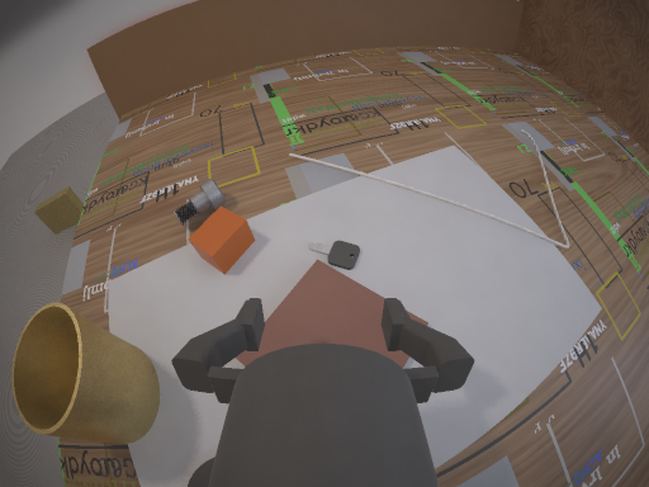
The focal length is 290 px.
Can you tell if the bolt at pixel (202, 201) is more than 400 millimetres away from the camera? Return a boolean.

False

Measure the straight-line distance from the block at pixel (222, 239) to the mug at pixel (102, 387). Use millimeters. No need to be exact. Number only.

143

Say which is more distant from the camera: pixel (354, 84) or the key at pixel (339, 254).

pixel (354, 84)

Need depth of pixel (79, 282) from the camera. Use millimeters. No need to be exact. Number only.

236

